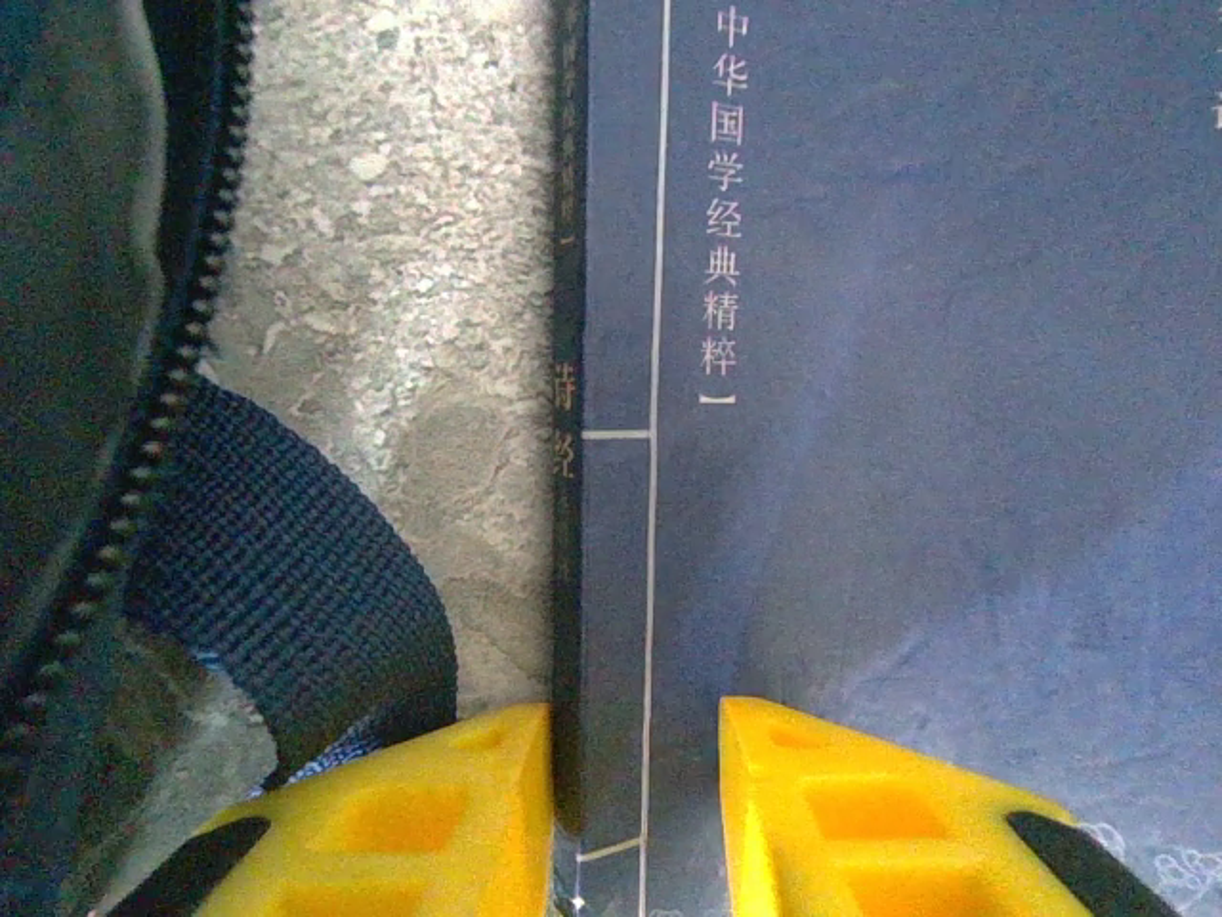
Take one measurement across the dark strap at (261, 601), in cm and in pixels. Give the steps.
True size ≈ 2.0 cm
Opposite edges: (199, 652), (377, 509)
Size in pixels = √((377 − 199)² + (652 − 509)²) = 228 px
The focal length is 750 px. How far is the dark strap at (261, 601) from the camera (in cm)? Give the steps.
Distance from the camera = focal length × true size / size in pixels = 750 × 2.0 / 228 = 6.6 cm
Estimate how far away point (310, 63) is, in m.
0.08
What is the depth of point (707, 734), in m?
0.09
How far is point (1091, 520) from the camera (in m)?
0.12
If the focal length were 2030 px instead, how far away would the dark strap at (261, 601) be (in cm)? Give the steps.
Distance from the camera = focal length × true size / size in pixels = 2030 × 2.0 / 228 = 17.8 cm
